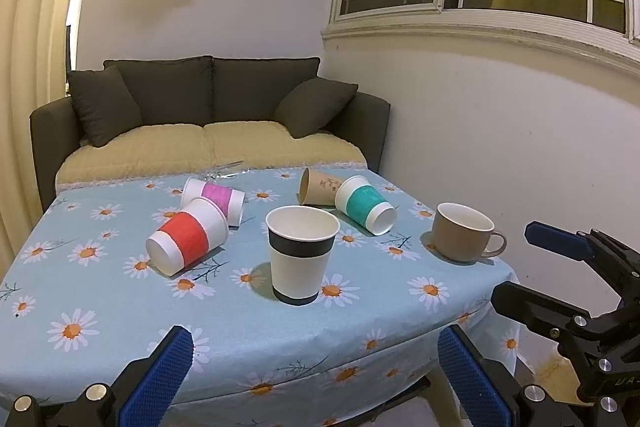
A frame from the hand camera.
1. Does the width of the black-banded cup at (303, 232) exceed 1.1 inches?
yes
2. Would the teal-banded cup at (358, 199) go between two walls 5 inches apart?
yes
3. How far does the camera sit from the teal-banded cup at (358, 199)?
19.4 inches
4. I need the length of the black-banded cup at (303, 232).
4.2 inches
